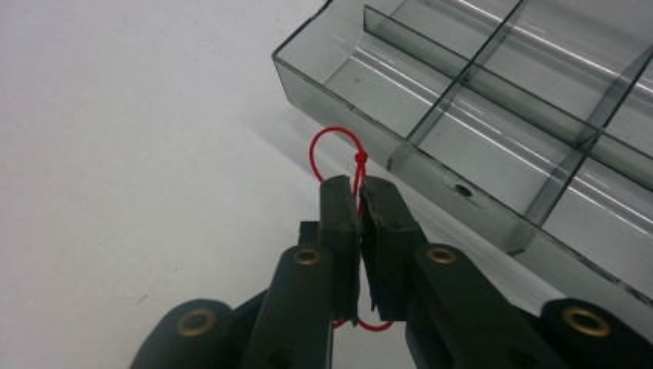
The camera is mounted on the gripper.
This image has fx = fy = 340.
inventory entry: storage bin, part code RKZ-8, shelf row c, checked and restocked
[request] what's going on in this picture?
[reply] a black two-fingered gripper is pinching a thin red loop of cord above a white surface, next to a clear plastic tray with dividers.
[request] Report the depth value at point x=582, y=177. Round it.
[reply] 15 centimetres
[request] How far do you reckon point x=516, y=240 is from the point at x=114, y=154? Round it.
[reply] 19 centimetres
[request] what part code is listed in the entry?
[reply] the part code listed is RKZ-8.
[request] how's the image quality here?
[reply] a bit soft and grainy
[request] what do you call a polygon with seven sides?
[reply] a heptagon
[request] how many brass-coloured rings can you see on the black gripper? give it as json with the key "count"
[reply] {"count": 4}
